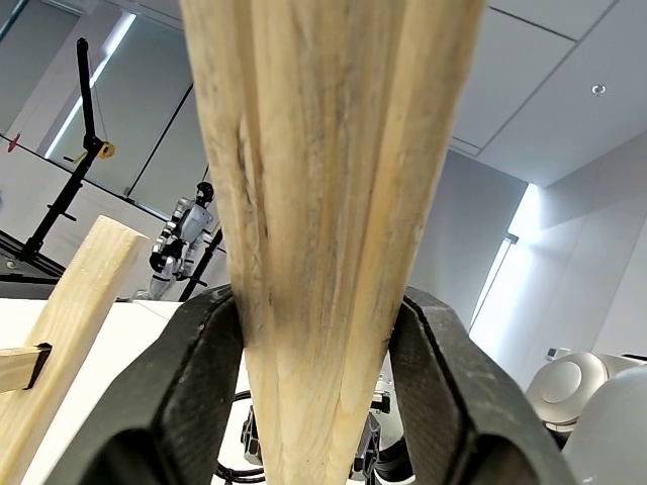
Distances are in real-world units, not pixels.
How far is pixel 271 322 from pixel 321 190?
0.036 meters

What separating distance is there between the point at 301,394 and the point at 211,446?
0.030m

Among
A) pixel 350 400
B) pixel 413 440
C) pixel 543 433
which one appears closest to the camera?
pixel 543 433

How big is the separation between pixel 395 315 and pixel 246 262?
0.039 metres

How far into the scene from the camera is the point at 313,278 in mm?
68

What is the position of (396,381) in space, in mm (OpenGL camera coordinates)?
(20, -31, -82)

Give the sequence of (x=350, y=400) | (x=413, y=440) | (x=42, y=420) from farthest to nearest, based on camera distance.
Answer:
(x=42, y=420) → (x=350, y=400) → (x=413, y=440)

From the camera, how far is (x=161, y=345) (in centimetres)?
6.3

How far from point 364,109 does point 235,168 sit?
2.5 centimetres

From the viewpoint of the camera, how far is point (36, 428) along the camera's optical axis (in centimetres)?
19.2

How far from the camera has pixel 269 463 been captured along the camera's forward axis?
11.9 centimetres

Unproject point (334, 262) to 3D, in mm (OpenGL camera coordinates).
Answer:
(2, 0, -66)

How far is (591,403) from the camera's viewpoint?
0.695 feet

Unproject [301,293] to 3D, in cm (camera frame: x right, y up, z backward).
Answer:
(-0.5, -0.7, -7.0)

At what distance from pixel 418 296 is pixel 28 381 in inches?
9.62

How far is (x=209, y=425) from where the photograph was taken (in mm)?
67

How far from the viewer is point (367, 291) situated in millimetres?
71

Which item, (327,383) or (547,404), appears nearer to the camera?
(327,383)

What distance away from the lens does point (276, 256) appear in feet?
0.214

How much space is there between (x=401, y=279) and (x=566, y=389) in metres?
0.222

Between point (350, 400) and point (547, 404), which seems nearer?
point (350, 400)

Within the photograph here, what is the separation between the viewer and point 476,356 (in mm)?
60

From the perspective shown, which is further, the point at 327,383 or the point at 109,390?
the point at 327,383
